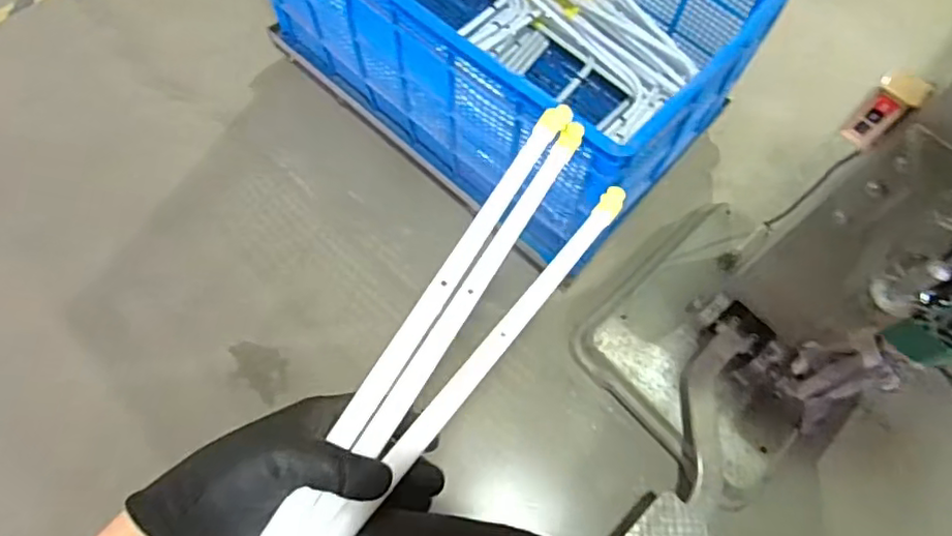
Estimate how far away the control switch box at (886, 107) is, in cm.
82.1
